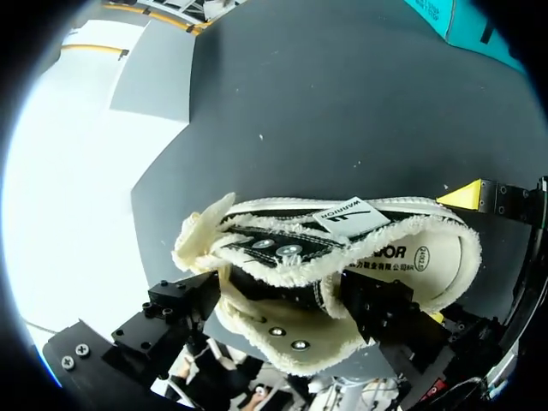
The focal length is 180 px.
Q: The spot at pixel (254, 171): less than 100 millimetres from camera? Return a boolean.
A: false
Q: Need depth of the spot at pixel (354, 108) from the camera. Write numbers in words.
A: one hundred thirty millimetres
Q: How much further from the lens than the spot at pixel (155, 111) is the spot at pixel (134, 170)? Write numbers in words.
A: one hundred thirty-one millimetres
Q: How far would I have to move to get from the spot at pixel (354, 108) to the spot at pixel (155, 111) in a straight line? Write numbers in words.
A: two hundred fifty-two millimetres
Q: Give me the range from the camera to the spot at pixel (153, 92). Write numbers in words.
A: one hundred seventy-nine millimetres
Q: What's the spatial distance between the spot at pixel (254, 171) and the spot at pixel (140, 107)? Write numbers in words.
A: one hundred ninety-four millimetres
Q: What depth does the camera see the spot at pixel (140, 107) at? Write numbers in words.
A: one hundred sixty-three millimetres
